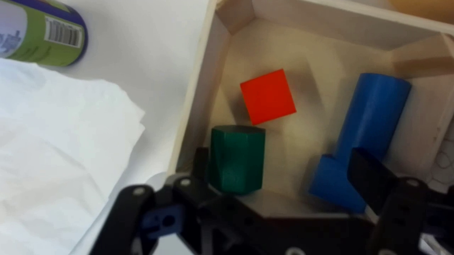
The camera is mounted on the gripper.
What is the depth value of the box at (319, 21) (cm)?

16.8cm

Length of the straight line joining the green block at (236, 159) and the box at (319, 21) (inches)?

4.1in

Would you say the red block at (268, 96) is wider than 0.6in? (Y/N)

Y

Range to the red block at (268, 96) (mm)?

175mm

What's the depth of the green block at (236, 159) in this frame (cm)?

17.1cm

